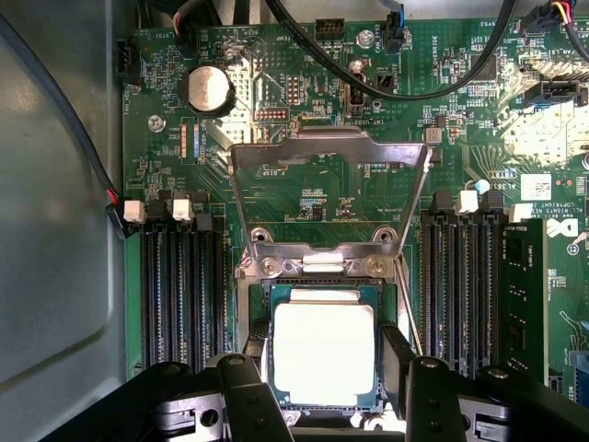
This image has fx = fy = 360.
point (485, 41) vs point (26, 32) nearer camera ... point (26, 32)
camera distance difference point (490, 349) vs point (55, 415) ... 0.032 metres
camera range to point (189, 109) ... 0.164 metres
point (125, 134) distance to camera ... 0.165 metres
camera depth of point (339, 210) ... 0.162 metres
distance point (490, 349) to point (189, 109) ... 0.170 metres
